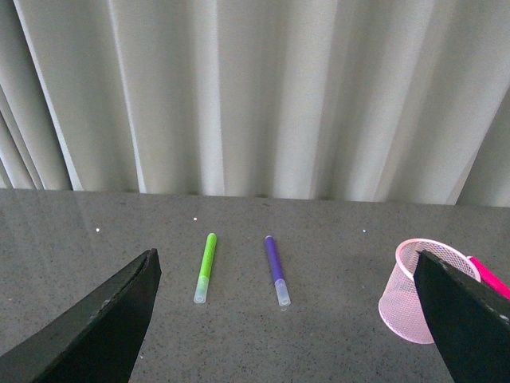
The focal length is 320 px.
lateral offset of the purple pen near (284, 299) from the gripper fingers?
Maybe 31 millimetres right.
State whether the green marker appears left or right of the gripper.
Looks like left.
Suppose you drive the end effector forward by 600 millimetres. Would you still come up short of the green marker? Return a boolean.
false
